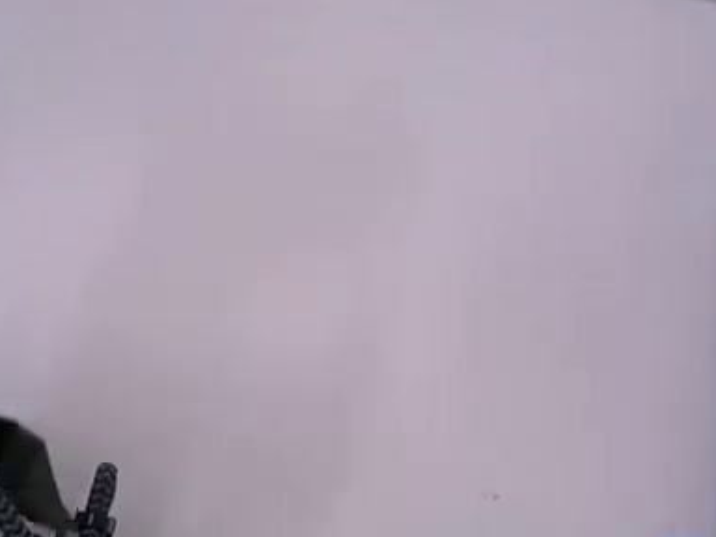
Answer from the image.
- Is the surface at x=0, y=103 or is the surface at x=135, y=375 the farther one from the camera? Tell me briefly.
- Farther: the surface at x=0, y=103
- Is the surface at x=10, y=222 or is the surface at x=155, y=532 the farther one from the camera? Tell me briefly.
- Farther: the surface at x=10, y=222
- Is the surface at x=681, y=329 or is the surface at x=312, y=114 the farther one from the camera? Tell me briefly.
- Farther: the surface at x=312, y=114
- What is the depth value of the surface at x=461, y=181? Tell me briefly.
- Estimated at 39.7cm.
